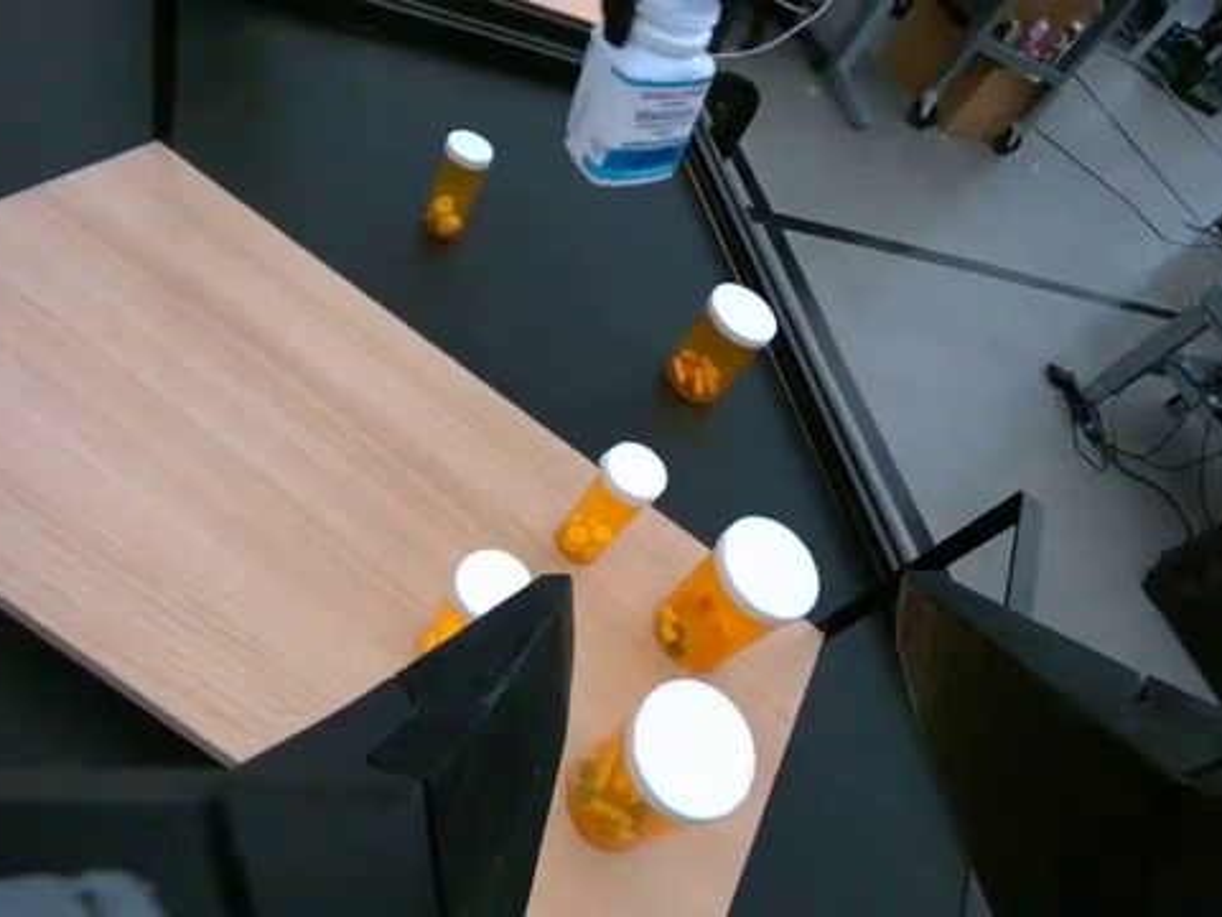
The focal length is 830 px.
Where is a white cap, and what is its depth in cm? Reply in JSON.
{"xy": [688, 729], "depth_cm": 26.7}
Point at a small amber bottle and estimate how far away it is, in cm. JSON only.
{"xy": [660, 780], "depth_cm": 25.4}
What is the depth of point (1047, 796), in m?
0.073
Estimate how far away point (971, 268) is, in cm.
292.6
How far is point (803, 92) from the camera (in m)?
3.106
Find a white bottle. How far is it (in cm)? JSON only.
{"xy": [642, 80], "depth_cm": 33.6}
